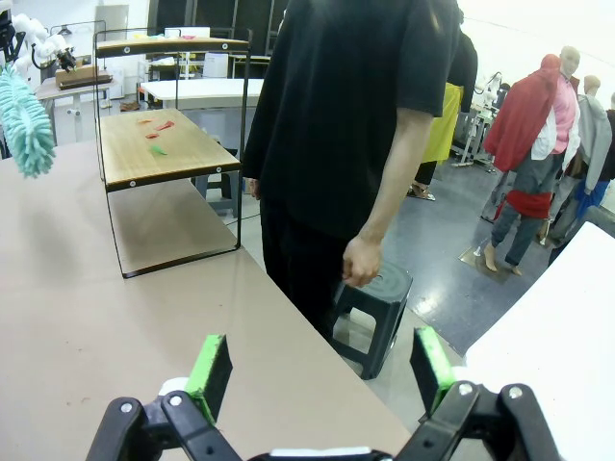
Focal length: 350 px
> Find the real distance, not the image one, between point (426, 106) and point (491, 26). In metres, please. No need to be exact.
5.5 m
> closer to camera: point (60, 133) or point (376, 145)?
point (376, 145)
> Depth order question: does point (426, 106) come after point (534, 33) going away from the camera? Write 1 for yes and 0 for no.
0
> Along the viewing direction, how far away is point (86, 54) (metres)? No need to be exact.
4.5 m
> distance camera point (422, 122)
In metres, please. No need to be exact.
0.5 m
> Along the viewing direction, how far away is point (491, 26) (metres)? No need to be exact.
4.3 m
